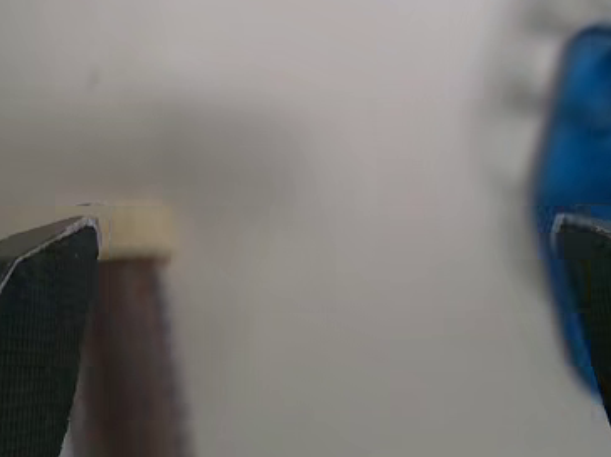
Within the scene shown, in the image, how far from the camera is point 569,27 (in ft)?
0.805

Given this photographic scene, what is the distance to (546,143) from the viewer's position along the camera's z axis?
0.223m

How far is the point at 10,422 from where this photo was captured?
6.9cm

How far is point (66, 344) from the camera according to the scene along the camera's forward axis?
0.086 metres

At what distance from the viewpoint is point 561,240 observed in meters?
0.101

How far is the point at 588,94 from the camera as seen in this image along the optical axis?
0.229m

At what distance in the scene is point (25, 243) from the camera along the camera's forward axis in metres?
0.080

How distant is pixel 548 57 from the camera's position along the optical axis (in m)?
0.237
